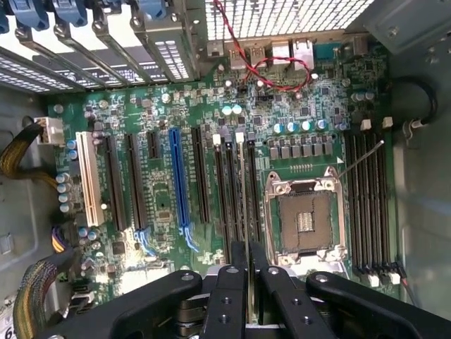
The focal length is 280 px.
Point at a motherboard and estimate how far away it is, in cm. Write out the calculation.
Position in the image: (163, 127)
Endpoints: (59, 183), (392, 169)
Span in pixels = sqrt((392 - 59)^2 + (183 - 169)^2) = 333 px
True span: about 32.1 cm
Depth = focal length * true span / span in pixels = 280 * 32.1 / 333 = 27.0 cm
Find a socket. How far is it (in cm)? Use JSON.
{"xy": [307, 218], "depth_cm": 27.1}
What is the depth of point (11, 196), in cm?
21.6
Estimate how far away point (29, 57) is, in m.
0.172
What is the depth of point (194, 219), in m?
0.270
